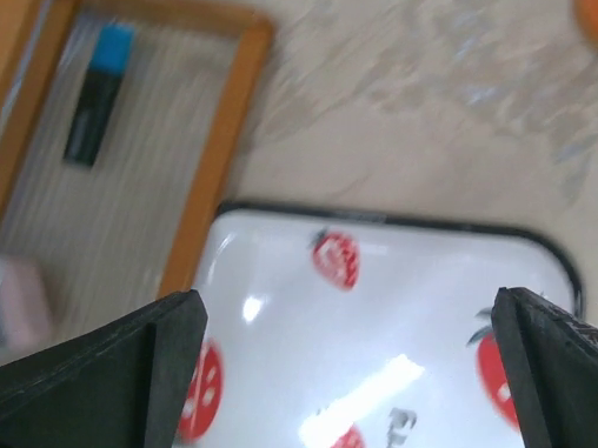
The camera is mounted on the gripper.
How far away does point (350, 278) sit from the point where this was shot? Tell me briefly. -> I'd say 0.339 meters.
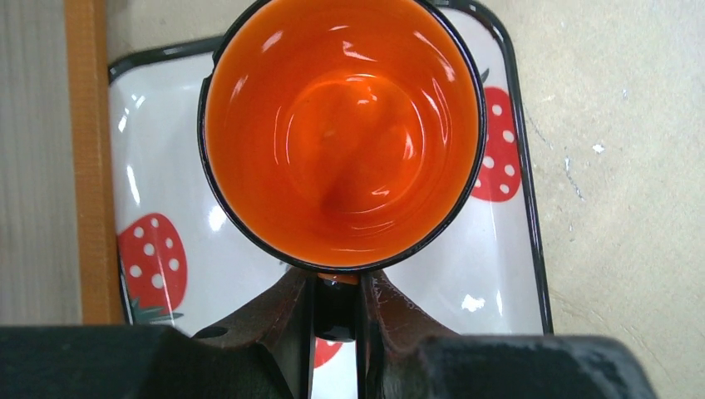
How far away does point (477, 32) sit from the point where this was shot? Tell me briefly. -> I'd say 0.211 meters.
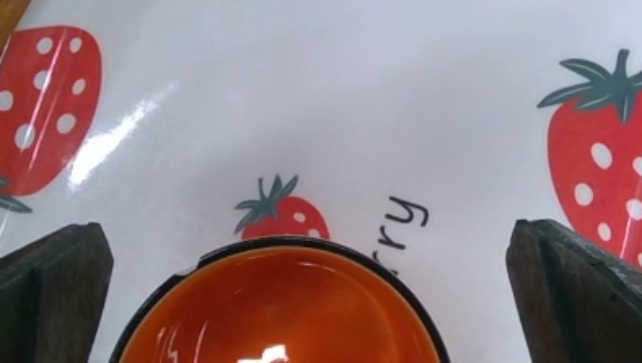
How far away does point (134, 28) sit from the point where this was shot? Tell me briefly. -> I'd say 0.268 meters.
